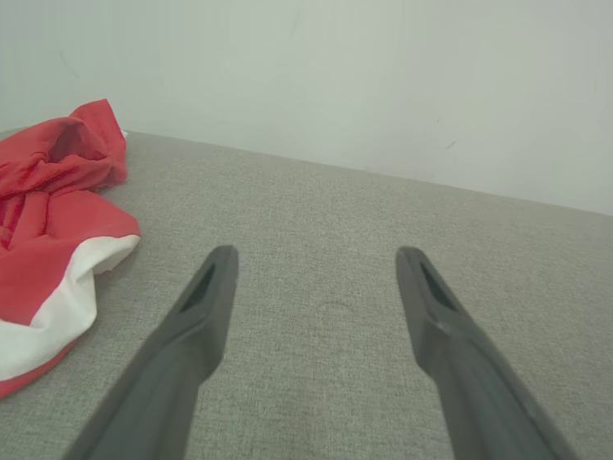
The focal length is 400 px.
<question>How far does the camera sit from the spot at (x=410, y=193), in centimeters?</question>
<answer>40.8</answer>
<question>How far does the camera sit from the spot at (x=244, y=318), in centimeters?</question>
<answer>22.1</answer>
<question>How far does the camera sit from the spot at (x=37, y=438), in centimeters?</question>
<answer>15.7</answer>
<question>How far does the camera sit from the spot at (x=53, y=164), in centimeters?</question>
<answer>25.7</answer>
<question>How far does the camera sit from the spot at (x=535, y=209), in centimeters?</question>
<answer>42.4</answer>
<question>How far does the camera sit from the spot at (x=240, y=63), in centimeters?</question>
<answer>56.3</answer>
